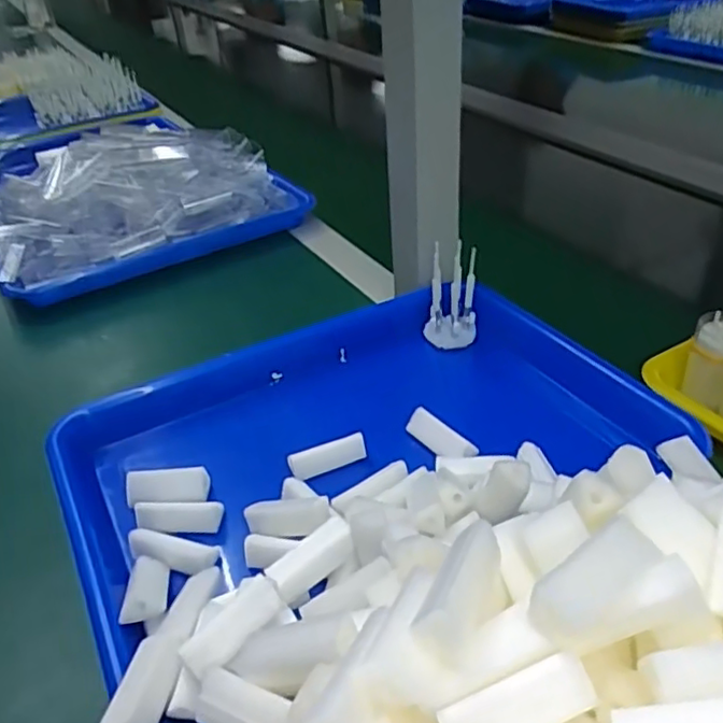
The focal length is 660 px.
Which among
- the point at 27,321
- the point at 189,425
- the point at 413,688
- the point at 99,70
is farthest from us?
the point at 99,70

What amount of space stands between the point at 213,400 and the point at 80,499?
0.112m

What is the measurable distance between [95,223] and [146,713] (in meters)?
0.567

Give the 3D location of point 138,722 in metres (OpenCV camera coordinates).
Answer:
(-0.086, 0.140, 0.254)

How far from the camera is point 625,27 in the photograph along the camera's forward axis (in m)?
1.462

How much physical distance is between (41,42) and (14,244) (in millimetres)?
1958

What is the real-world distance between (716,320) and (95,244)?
0.572 metres

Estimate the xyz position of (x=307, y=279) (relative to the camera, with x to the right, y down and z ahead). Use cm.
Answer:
(-5.6, -8.4, 69.1)

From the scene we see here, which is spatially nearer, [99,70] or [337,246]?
[337,246]

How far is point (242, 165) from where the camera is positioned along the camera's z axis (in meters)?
0.785

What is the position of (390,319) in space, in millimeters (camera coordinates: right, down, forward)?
(22, -32, 512)

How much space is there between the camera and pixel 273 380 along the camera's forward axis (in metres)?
0.482

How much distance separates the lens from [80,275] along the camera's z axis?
2.179ft

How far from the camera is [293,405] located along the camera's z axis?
19.25 inches

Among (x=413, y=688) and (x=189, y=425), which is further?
(x=189, y=425)

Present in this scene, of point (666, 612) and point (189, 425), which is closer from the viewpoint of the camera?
point (666, 612)

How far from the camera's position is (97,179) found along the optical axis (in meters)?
0.721

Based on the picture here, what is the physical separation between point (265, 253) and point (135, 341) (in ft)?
0.617

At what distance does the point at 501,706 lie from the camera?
186mm

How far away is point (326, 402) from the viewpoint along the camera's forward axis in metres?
0.497

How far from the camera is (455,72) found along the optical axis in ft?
1.581

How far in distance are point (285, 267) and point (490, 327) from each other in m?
0.289

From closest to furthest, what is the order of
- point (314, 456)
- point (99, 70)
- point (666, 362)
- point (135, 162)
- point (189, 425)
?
point (314, 456) → point (189, 425) → point (666, 362) → point (135, 162) → point (99, 70)
